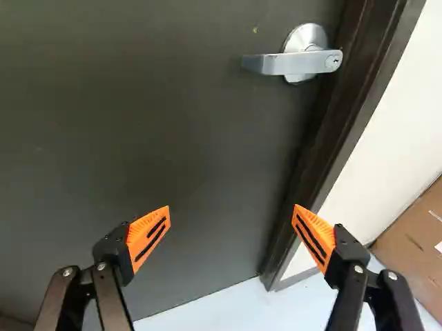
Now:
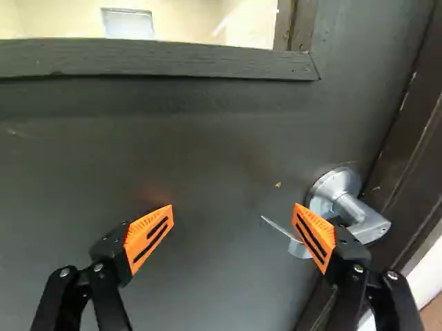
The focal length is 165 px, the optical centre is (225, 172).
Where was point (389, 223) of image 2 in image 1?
[341, 52]
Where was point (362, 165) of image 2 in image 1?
[329, 24]
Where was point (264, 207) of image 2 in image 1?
[244, 54]
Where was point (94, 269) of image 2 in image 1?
on the gripper
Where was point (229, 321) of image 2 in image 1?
[222, 190]
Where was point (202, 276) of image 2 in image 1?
[196, 127]
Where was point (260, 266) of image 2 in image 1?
[244, 130]
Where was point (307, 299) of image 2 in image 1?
[287, 186]
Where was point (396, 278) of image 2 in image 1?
on the gripper
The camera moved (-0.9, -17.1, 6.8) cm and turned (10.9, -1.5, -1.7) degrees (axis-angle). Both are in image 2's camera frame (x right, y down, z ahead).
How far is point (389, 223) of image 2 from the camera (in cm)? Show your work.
Match in image 1: (341, 52)
Lens distortion: small
With the camera's turn undone = (341, 52) rotated by (-10.9, 1.5, 1.7) degrees = (337, 96)
Shift in y = 96 - 223 = -127 px
Pixels from centre = 96 - 172 = -76 px
Depth = (focal length * move down - pixels from centre * move ahead) / shift = (165 * (-17.1) - (-76) * 6.8) / (-127) = (-2821.5 - (-516.8)) / (-127) = -2304.7 / (-127) = 18.1 cm
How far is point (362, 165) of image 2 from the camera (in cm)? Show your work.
Match in image 1: (329, 24)
Lens distortion: too large to triangulate
Depth ≈ 22.4 cm
